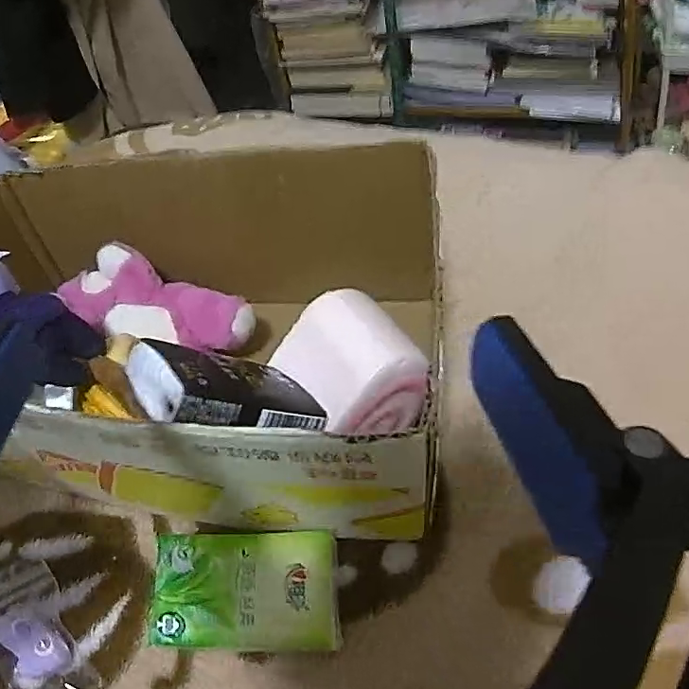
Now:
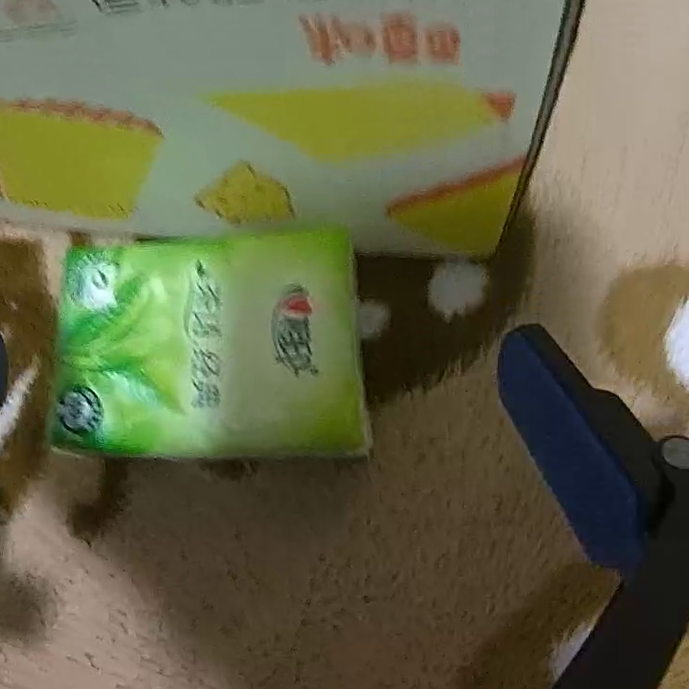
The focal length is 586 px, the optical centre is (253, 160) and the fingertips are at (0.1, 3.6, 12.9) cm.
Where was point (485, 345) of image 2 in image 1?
[412, 592]
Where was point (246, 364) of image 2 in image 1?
[269, 605]
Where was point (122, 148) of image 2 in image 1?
[200, 492]
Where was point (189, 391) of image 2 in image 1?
[237, 617]
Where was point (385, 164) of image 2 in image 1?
[348, 507]
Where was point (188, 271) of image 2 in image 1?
[237, 554]
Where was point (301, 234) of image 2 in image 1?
[302, 533]
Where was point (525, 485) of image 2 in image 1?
[435, 667]
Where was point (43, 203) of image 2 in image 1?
[139, 501]
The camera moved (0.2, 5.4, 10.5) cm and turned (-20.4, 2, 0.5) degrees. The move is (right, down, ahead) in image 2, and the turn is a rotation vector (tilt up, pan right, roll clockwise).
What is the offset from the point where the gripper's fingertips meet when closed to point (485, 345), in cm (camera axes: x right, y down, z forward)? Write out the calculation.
Match in image 1: (412, 592)
Lens distortion: too large to triangulate
Depth ~ 13.5 cm
Right of the camera ~ 5.9 cm
Down from the camera ~ 4.7 cm
Offset = (right, down, depth) - fingertips = (5.9, 4.7, 13.5) - (0.1, 3.6, 12.9) = (5.8, 1.1, 0.6) cm
Between the fingers? no
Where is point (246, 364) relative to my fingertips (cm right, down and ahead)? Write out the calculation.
Match in image 1: (269, 605)
Lens distortion: too large to triangulate
Depth ~ 11.9 cm
Right of the camera ~ -0.1 cm
Down from the camera ~ 4.3 cm
Offset = (right, down, depth) - fingertips = (-0.1, 4.3, 11.9) - (0.1, 3.6, 12.9) = (-0.2, 0.7, -1.0) cm
Between the fingers? yes
